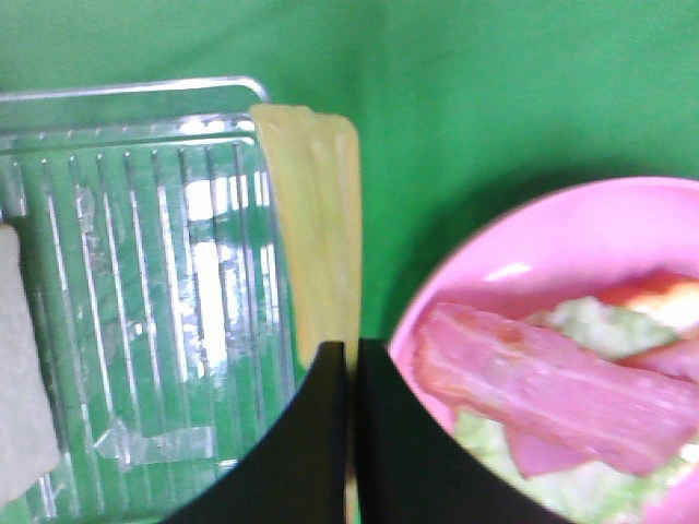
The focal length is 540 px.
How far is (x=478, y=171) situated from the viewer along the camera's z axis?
24.0 cm

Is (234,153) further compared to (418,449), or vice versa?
(234,153)

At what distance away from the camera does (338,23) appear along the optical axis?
0.220 meters

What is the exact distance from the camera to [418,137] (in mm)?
234

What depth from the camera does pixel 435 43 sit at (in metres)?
0.226

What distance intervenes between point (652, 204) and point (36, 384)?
274 millimetres

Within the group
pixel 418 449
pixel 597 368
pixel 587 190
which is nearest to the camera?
pixel 418 449

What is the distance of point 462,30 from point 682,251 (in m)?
0.142

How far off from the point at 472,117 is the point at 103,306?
0.591 feet

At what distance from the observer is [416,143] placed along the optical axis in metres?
0.235

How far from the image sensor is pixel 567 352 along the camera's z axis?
0.229m

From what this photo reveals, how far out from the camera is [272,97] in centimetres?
22.4

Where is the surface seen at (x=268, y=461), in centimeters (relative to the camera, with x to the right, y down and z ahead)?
(-1.1, 3.0, 7.3)

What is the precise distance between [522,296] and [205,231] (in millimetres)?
146

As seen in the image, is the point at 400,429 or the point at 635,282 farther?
the point at 635,282

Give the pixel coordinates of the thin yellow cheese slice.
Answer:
(318, 218)

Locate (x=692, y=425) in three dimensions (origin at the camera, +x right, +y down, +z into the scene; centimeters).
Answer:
(15.2, 8.2, 23.9)

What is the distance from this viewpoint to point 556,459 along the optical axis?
0.786 ft
